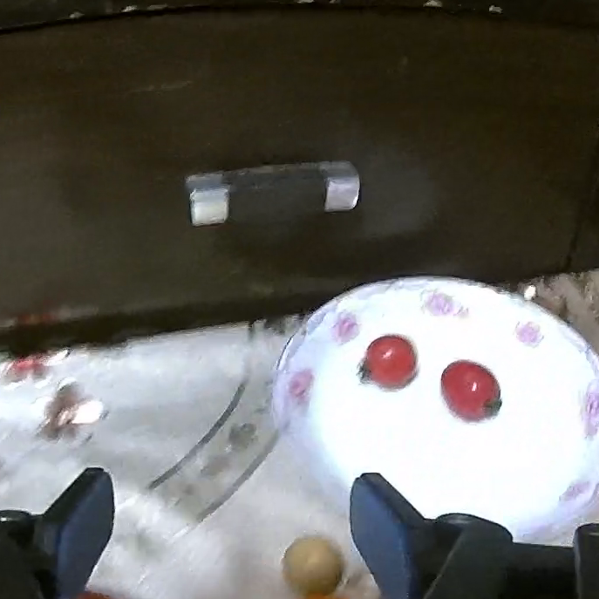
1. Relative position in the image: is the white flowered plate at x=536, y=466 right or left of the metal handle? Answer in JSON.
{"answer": "right"}
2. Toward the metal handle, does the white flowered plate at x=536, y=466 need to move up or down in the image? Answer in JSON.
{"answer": "up"}
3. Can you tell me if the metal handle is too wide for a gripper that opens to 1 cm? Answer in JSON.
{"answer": true}
